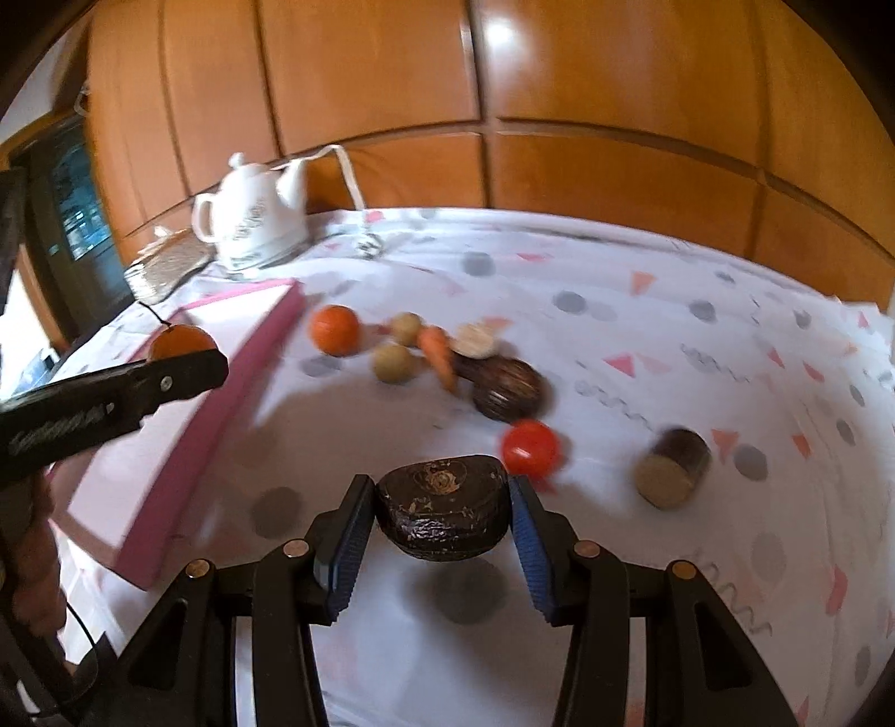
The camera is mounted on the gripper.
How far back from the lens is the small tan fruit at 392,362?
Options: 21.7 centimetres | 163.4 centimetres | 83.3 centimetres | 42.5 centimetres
21.7 centimetres
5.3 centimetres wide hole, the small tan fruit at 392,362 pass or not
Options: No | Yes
Yes
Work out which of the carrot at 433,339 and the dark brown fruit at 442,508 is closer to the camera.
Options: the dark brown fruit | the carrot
the dark brown fruit
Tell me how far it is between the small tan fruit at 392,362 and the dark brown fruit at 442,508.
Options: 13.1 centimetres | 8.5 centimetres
13.1 centimetres
